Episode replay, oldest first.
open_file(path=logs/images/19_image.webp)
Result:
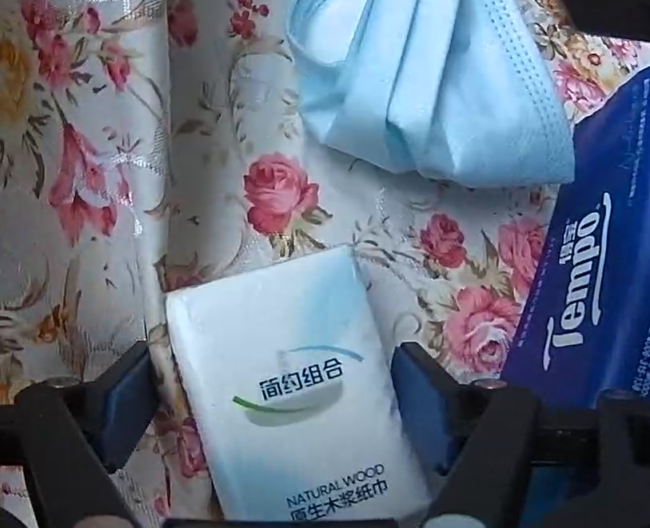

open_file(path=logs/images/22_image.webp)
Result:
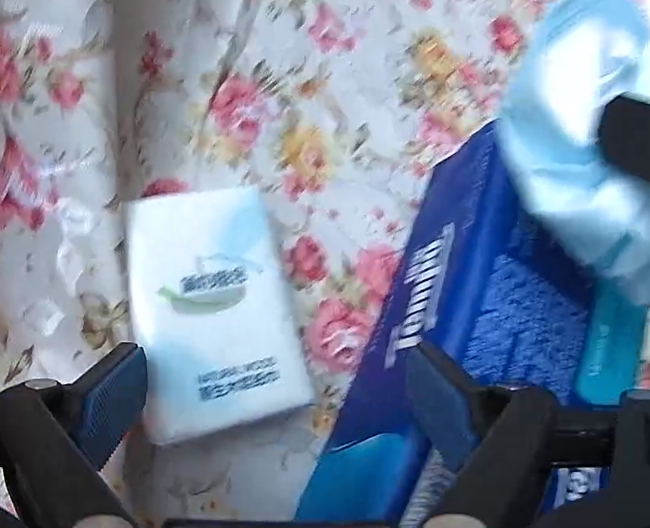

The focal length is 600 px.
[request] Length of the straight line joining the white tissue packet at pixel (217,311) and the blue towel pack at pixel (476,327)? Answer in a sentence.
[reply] I'd say 7.5 cm.
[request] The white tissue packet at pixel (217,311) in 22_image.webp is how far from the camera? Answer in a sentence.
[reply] The depth is 17.1 cm.
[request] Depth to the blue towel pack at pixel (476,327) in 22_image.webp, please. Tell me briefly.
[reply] Somewhere near 17.0 cm.
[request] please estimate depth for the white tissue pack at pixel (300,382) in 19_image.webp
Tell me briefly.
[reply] Estimated at 12.9 cm.
